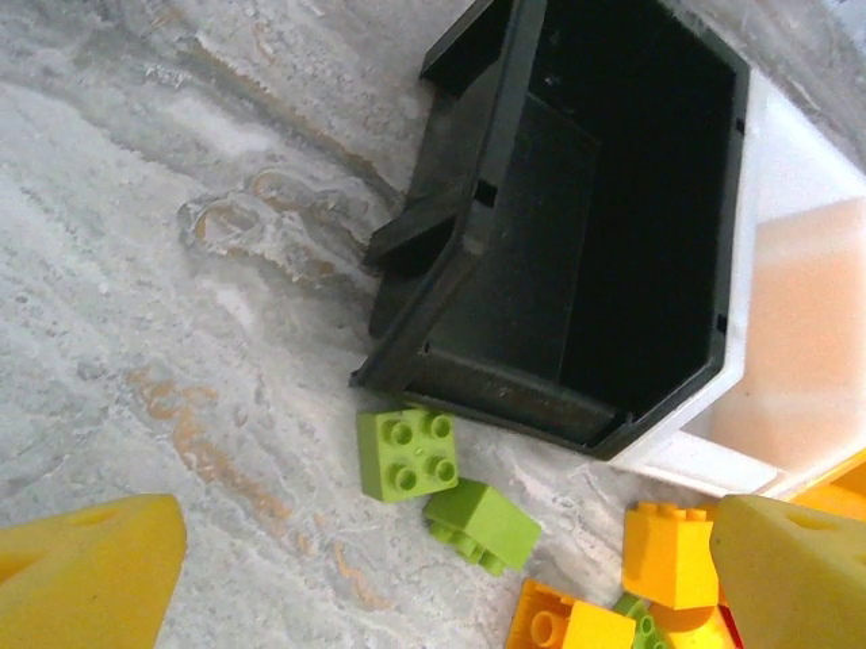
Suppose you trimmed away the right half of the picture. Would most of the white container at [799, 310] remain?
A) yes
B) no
B

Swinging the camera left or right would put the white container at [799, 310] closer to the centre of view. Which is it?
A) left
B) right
B

